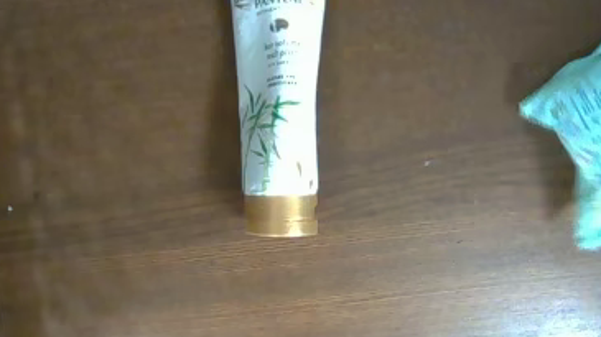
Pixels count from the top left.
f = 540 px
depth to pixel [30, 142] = 14.3 inches
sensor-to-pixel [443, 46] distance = 14.9 inches
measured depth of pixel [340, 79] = 14.8 inches
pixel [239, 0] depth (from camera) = 13.5 inches
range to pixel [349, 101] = 14.8 inches
